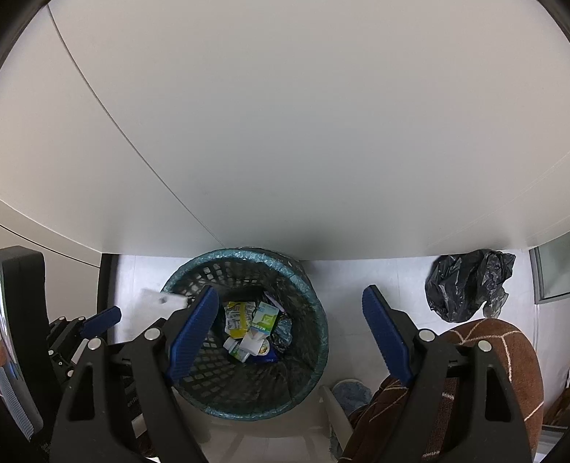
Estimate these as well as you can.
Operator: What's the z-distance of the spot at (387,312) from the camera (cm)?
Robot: About 8.5 centimetres.
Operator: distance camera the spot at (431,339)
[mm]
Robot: 63 millimetres, roughly.
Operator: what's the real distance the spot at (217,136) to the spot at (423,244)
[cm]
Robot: ~40.7 centimetres
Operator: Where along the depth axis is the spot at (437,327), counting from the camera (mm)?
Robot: About 513 millimetres.
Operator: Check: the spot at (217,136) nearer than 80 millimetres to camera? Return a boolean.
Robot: false
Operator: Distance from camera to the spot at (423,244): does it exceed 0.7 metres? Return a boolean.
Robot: false
